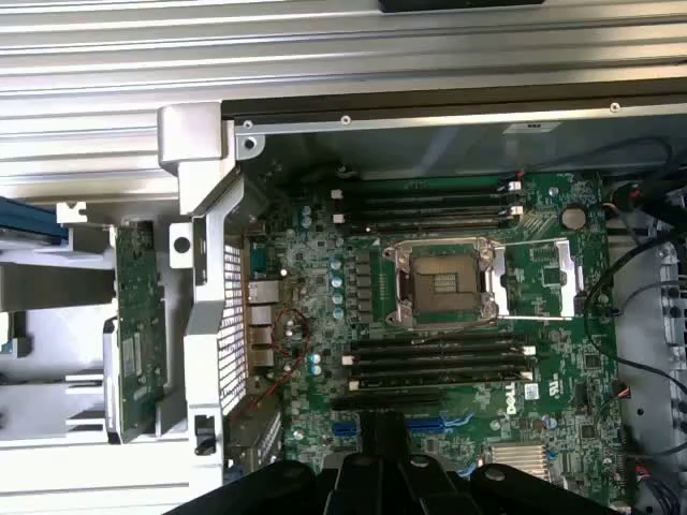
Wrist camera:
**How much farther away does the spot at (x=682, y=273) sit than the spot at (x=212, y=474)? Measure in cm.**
15.4 cm

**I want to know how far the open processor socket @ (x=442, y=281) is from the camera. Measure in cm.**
35.7 cm

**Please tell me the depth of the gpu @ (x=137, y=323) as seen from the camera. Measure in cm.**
31.8 cm

